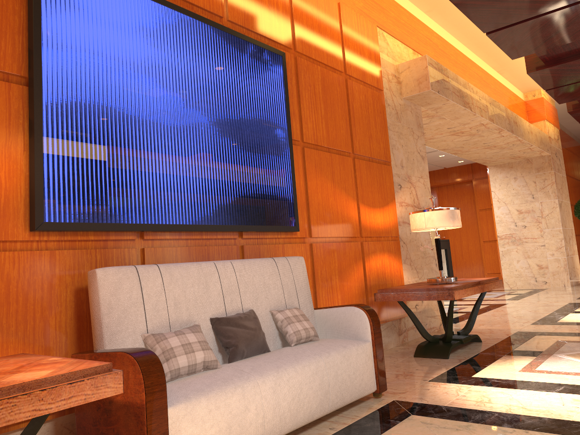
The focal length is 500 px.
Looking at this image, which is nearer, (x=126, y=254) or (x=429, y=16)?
(x=126, y=254)

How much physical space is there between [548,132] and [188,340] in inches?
409

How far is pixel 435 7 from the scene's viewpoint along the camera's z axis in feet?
22.3

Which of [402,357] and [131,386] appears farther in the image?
[402,357]

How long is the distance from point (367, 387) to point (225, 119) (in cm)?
195

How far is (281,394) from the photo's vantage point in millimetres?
2443

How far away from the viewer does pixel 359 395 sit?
117 inches

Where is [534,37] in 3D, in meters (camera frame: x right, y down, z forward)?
(2.85, -1.87, 5.84)

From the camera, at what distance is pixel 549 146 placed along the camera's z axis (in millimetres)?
10482

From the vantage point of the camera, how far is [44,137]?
7.95 feet

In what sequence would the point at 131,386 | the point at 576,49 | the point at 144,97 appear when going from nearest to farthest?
the point at 131,386, the point at 144,97, the point at 576,49

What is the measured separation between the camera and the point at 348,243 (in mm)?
4498

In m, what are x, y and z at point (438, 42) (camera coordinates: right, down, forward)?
(2.12, -2.21, 7.16)

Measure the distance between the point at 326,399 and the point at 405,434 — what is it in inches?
17.4

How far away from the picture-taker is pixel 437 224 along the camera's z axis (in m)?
4.40

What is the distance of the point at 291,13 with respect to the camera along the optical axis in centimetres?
435

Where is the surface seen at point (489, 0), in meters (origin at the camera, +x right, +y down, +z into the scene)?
(1.95, -1.92, 4.91)

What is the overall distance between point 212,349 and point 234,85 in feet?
5.95

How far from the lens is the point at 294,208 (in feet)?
12.7

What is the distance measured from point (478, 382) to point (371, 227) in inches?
72.0

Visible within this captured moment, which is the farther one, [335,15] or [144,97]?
[335,15]

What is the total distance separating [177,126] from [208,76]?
48 cm

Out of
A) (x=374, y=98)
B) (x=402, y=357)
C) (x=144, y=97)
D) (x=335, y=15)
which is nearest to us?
(x=144, y=97)
